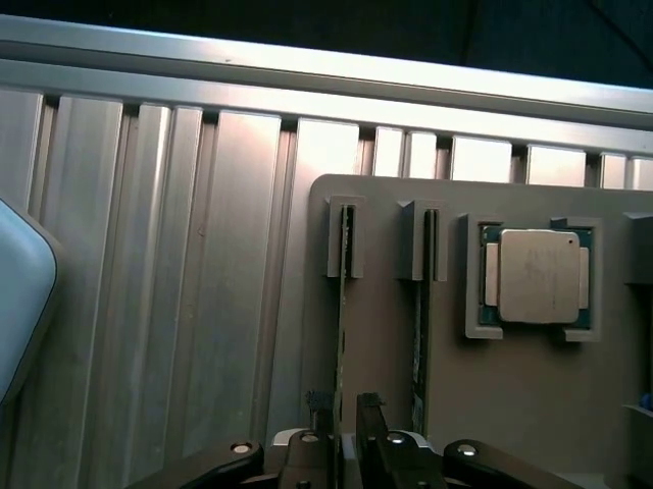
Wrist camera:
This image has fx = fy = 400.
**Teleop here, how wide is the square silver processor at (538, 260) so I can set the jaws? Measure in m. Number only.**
0.038

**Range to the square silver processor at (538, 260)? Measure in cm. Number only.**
18.1

